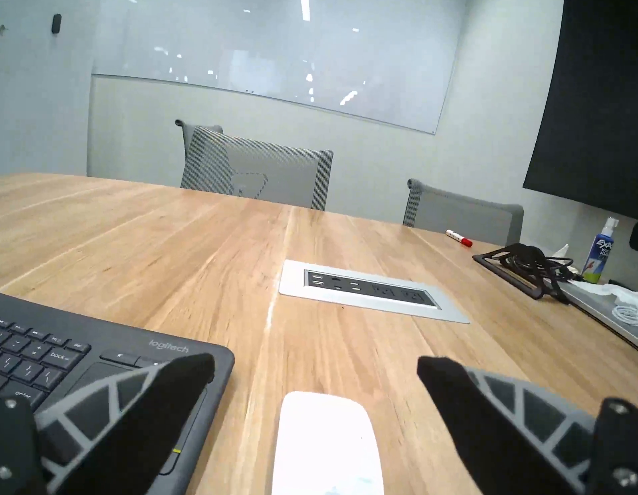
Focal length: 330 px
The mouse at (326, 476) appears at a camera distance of 149 millimetres.
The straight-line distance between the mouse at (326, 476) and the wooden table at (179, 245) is 400 millimetres.
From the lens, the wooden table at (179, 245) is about 467 millimetres away.
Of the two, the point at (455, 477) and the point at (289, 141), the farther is the point at (289, 141).
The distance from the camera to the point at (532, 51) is 1499 millimetres.
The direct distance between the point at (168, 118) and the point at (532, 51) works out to 2500 millimetres.
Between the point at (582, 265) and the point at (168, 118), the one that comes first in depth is the point at (582, 265).
